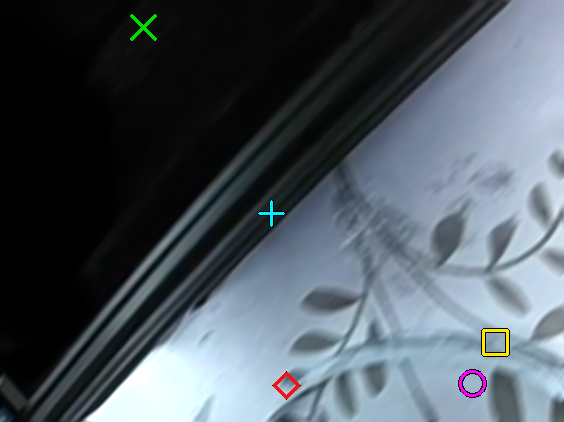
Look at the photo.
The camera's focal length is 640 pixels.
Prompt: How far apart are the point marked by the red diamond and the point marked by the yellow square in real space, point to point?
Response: 3.2 cm

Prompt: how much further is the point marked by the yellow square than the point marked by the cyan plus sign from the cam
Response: 2.6 cm

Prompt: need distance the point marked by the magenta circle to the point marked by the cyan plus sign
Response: 4.5 cm

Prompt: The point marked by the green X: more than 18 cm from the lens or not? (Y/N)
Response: N

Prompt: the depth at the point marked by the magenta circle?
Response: 8.4 cm

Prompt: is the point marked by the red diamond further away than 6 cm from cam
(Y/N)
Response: Y

